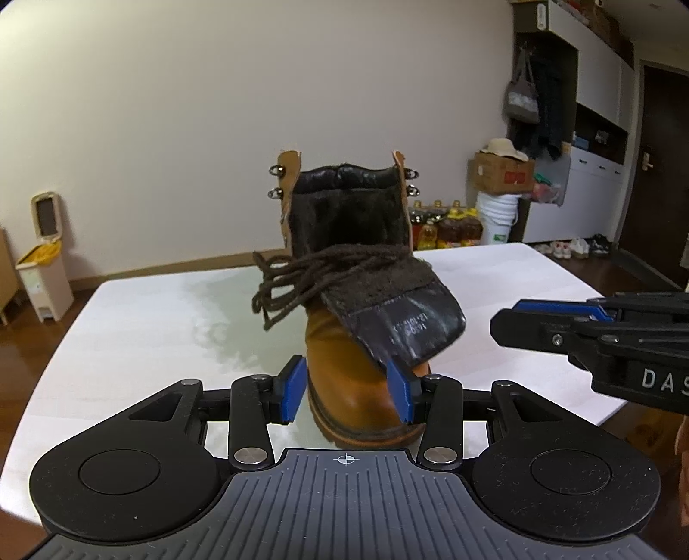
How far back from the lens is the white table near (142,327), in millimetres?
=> around 346 mm
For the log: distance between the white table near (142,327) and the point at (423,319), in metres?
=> around 0.335 m
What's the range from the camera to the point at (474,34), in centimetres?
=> around 158.0 cm
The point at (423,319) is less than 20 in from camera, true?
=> yes
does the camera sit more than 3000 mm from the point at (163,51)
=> no
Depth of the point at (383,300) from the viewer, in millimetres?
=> around 232 mm
